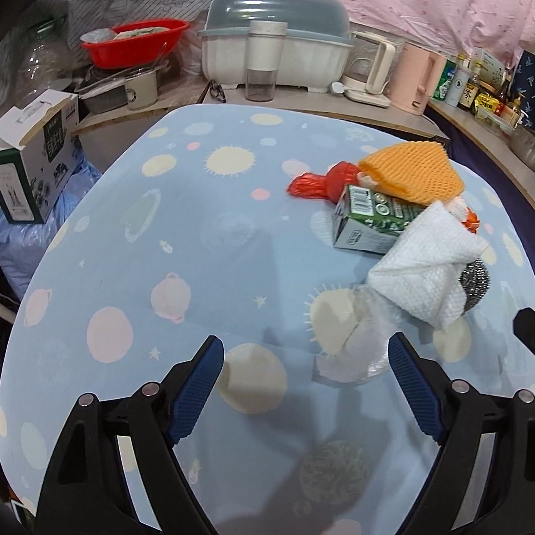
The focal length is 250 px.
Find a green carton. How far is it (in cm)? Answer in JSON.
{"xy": [369, 218], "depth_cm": 20.0}
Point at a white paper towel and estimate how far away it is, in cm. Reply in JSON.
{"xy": [422, 272], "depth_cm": 18.5}
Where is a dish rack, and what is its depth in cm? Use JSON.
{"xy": [311, 60], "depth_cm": 48.3}
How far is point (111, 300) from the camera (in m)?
0.17
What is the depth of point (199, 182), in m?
0.26
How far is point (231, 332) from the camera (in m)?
0.17
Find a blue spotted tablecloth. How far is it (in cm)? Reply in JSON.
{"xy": [172, 230], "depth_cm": 21.4}
